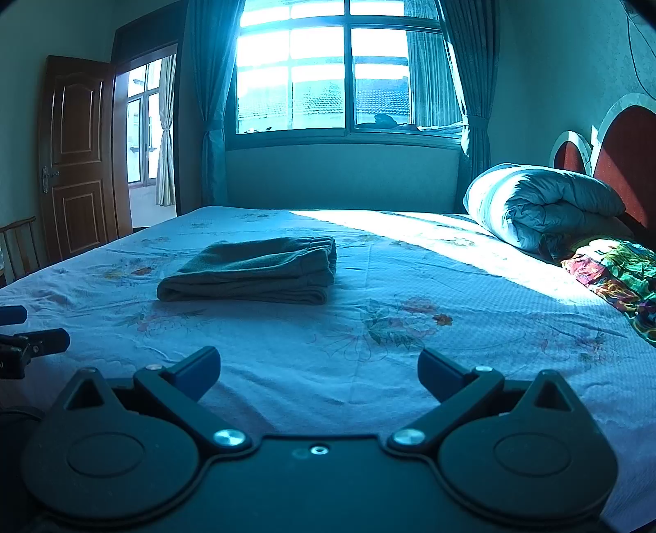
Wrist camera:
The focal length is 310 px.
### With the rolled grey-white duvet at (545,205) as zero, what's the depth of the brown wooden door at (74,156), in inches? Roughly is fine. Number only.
36

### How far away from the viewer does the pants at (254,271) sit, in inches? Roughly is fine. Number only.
19

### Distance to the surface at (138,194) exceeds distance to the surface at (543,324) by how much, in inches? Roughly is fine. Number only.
130

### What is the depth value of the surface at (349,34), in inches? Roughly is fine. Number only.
63

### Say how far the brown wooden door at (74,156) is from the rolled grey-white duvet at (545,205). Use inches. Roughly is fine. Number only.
112

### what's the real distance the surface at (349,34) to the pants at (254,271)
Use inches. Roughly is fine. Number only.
80

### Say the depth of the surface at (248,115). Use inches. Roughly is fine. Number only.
80

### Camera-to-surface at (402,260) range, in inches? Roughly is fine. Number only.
26

